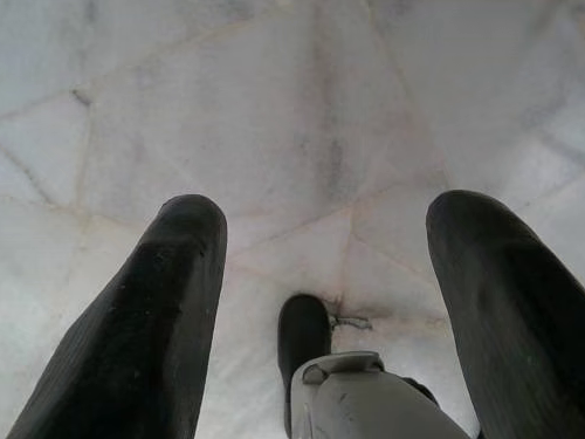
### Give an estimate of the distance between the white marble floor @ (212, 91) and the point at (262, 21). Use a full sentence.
A straight line from the white marble floor @ (212, 91) to the point at (262, 21) would be 0.127m long.

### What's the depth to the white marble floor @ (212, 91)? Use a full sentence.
The white marble floor @ (212, 91) sits 0.666m from the camera.

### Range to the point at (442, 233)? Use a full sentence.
The point at (442, 233) lies at roughly 0.099m from the camera.

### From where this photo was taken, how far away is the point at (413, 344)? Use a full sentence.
The picture puts the point at (413, 344) at a depth of 0.654m.

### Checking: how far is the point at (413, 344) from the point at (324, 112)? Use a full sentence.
The point at (413, 344) and the point at (324, 112) sit about 0.343m from each other.

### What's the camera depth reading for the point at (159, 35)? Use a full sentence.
The z-distance from the camera to the point at (159, 35) is 0.668m.

